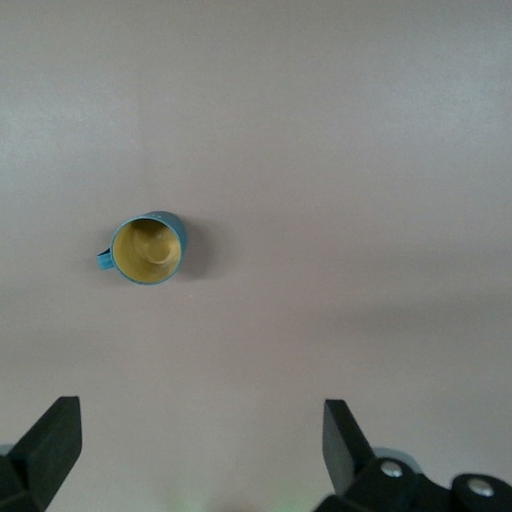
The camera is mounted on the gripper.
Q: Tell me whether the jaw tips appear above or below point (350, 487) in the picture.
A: The jaw tips appear above point (350, 487) in the picture.
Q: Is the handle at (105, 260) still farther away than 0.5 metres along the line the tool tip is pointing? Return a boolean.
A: false
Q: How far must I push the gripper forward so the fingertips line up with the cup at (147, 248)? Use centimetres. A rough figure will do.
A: Looks like 41 centimetres.
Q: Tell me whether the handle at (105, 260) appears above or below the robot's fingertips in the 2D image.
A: The handle at (105, 260) appears above the robot's fingertips in the 2D image.
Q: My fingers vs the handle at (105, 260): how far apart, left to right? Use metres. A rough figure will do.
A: For the handle at (105, 260): 0.14 metres left.
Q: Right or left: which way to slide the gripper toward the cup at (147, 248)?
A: Left, judging by the image.
